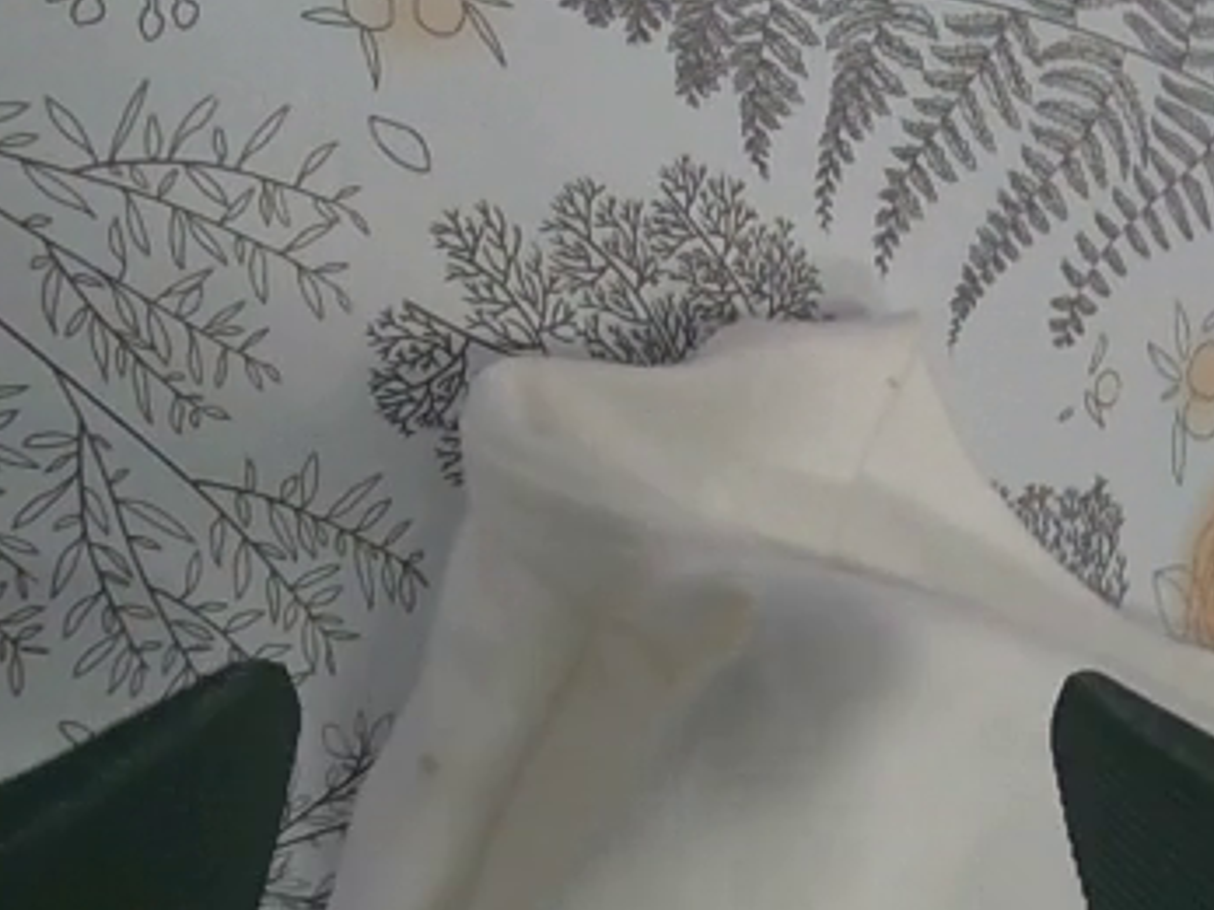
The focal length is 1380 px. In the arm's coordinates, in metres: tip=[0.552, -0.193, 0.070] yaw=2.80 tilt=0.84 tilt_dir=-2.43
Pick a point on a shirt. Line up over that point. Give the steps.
Shirt: at (736, 873)
Spot straight below the gripper: (536, 632)
Gap right in the picture ≈ 0.022 m
Gap up in the picture ≈ -0.032 m
Picture right, in the arm's axes = (cos(yaw), sin(yaw)) = (cos(2.80), sin(2.80)) = (-0.942, 0.335)
Picture up, in the arm's axes = (-sin(yaw), cos(yaw)) = (-0.335, -0.942)
Move = gap right × picture right + gap up × picture up = 0.022 × (-0.942, 0.335) + (-0.032) × (-0.335, -0.942) = (-0.010, 0.038) m
Target = tip + move = (0.552, -0.193) + (-0.010, 0.038) = (0.542, -0.155) m
Length of the move = √((-0.010)² + 0.038²) = 0.039 m
Already lined up (within 0.02 m)? 0.039 ≥ 0.02, so no
